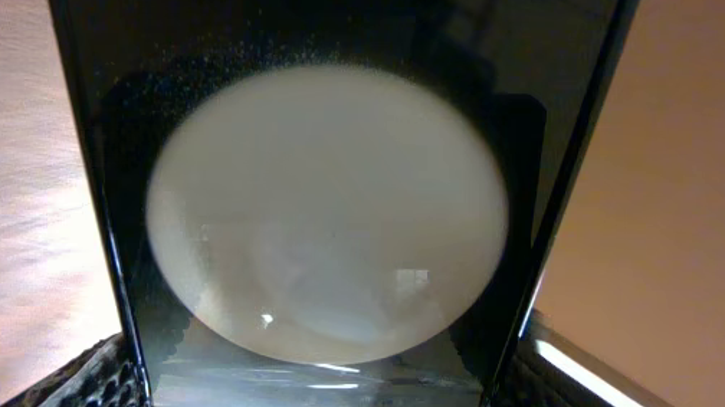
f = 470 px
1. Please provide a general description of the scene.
A glossy black panel fills the centre of the view and contains a large, pale, oval shape with bright reflections near its lower edge. A light, pinkish surface is visible on the left, and a plain orange-brown area is visible on the right. Dark, textured parts appear at the lower corners.
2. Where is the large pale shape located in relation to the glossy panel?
The large pale shape is within the glossy panel.
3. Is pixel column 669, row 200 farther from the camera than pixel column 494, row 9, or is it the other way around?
Pixel column 669, row 200.
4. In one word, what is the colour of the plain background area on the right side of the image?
Orange
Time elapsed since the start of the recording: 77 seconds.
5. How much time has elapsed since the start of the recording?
A total of 77 seconds has elapsed since the start of the recording.
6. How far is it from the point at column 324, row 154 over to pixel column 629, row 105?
Approx. 85.4 centimeters.
